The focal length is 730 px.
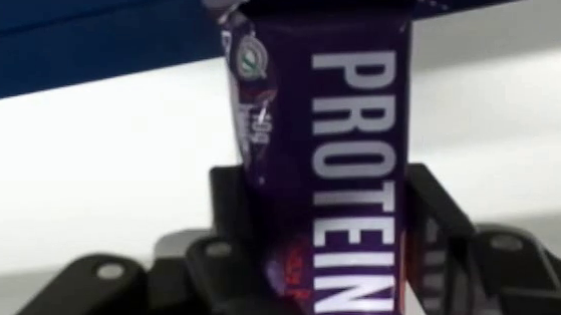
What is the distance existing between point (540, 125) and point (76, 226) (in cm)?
21.1

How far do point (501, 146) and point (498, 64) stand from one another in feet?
0.258

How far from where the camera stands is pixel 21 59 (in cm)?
20.8

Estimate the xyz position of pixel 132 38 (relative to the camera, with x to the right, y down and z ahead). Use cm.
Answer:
(-4.2, -3.3, 20.2)

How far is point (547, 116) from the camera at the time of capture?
259 millimetres

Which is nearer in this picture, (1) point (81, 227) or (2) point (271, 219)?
(2) point (271, 219)

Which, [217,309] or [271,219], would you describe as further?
[271,219]

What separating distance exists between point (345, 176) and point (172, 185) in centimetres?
15.4

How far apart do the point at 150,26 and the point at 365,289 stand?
0.094 meters

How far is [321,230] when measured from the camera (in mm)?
155

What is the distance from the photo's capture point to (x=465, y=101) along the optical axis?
0.238m

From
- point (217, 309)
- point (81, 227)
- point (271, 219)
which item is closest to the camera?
point (217, 309)

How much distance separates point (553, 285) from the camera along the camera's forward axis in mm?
119

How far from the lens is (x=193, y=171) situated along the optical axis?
0.917ft

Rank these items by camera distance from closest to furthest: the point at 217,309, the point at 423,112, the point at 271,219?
the point at 217,309 < the point at 271,219 < the point at 423,112

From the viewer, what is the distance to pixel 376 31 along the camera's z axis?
0.465ft

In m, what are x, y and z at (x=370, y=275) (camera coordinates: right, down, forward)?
(0.019, 0.025, 0.160)

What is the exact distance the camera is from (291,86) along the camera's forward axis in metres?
0.144

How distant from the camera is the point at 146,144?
24.9 cm

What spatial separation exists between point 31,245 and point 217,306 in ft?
1.000

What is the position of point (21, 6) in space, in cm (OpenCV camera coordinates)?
(-7.9, -4.6, 21.4)
